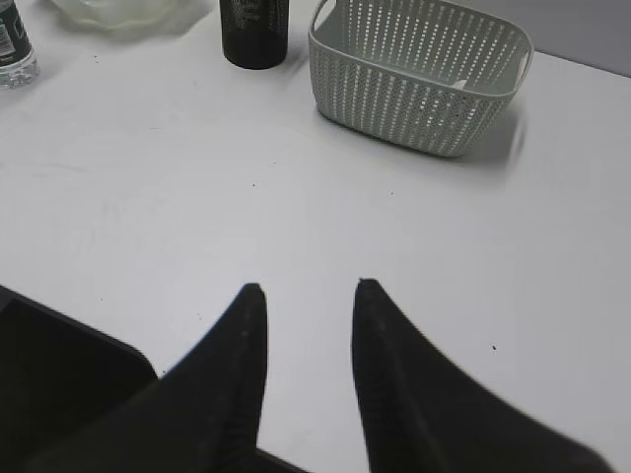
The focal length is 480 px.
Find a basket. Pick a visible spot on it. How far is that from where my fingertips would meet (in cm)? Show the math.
Where the fingertips would meet: at (313, 319), depth ≈ 12.1 cm
Basket: at (410, 79), depth ≈ 41.8 cm
Ahead = object depth - fingertip depth = 41.8 - 12.1 = 29.7 cm
Right of the fingertips ≈ 8.1 cm
Down from the fingertips ≈ -14.5 cm
Total distance = √(ahead² + right² + down²) = √(29.7² + 8.1² + (-14.5)²) = 34.0 cm
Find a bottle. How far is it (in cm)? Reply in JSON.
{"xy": [18, 63], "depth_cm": 48.6}
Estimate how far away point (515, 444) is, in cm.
5.9
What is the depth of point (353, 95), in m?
0.458
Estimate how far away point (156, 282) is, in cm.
37.4
